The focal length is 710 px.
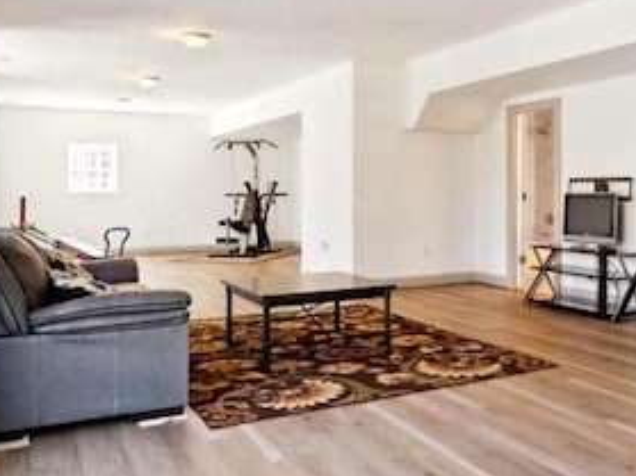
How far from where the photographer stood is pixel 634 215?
6.16 m

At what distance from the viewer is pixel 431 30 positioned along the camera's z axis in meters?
6.22

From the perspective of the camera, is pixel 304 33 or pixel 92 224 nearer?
pixel 304 33

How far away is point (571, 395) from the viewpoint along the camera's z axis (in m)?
3.77

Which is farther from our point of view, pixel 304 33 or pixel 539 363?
pixel 304 33

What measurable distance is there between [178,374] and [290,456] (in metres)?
0.86

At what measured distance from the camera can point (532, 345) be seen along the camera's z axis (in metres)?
5.03

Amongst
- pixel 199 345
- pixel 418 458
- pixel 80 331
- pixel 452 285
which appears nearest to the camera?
pixel 418 458

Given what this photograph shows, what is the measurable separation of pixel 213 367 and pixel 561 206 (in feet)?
13.0

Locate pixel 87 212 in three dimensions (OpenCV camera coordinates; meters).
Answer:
(-3.87, -0.47, 13.21)

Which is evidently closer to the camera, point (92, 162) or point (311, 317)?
point (311, 317)

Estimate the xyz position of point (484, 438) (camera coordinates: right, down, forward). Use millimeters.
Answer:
(764, 910, 3199)

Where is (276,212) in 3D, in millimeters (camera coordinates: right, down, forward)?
(-727, -513, 14355)

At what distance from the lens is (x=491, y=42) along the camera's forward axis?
249 inches

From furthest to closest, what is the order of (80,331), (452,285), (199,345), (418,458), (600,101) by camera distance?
(452,285), (600,101), (199,345), (80,331), (418,458)

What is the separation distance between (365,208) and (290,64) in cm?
186

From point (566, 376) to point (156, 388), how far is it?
7.55 feet

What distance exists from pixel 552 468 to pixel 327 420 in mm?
1177

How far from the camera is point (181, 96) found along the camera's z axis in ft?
36.7

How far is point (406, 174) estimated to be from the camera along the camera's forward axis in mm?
8065

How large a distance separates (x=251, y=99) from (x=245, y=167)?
3.14 meters

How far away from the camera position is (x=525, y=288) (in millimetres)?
7832

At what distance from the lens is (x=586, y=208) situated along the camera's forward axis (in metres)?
6.47
